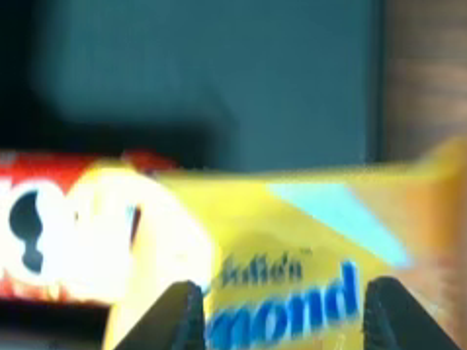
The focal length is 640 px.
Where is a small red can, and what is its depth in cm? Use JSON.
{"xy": [28, 216], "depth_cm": 25.8}
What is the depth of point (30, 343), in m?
0.246
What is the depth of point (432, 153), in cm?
30.1
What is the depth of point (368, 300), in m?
0.087
